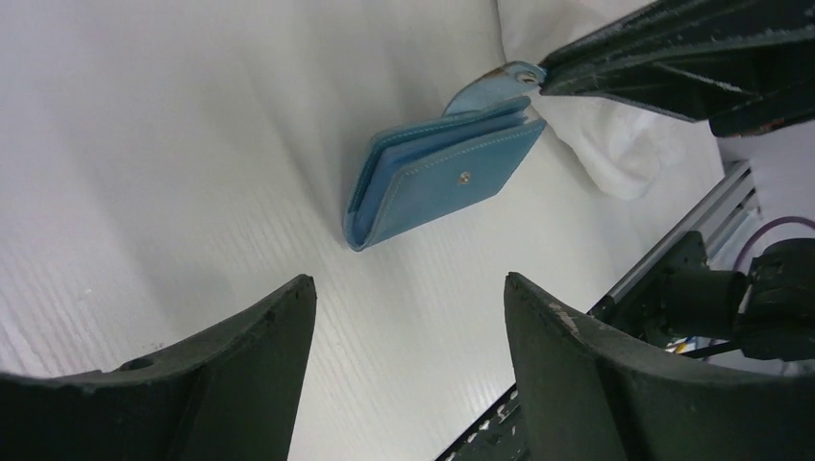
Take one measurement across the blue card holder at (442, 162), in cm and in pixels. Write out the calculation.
True span ≈ 10.1 cm
Edges: (346, 213), (525, 115)
Apparent span = √((525 - 346)² + (213 - 115)²) = 204 px
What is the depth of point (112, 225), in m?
0.169
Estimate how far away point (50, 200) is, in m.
0.159
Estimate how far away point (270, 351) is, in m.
0.100
